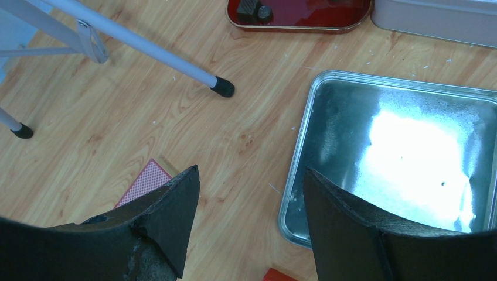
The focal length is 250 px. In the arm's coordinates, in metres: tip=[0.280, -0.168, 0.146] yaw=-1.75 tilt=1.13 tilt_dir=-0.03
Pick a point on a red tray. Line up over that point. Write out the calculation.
Red tray: at (300, 16)
Where the gripper would land: (288, 184)
Offset right in the picture ≈ 0.021 m
Offset up in the picture ≈ 0.196 m
Picture right, in the arm's axes = (cos(yaw), sin(yaw)) = (cos(-1.75), sin(-1.75)) = (-0.178, -0.984)
Picture up, in the arm's axes = (-sin(yaw), cos(yaw)) = (0.984, -0.178)
Move = offset right * picture right + offset up * picture up = 0.021 * (-0.178, -0.984) + 0.196 * (0.984, -0.178) = (0.189, -0.056) m
Goal = tip + move = (0.280, -0.168) + (0.189, -0.056) = (0.469, -0.224) m
Length of the move = sqrt(0.189^2 + (-0.056)^2) = 0.197 m
Lined up before the move (within 0.02 m)? 0.197 >= 0.02, so no
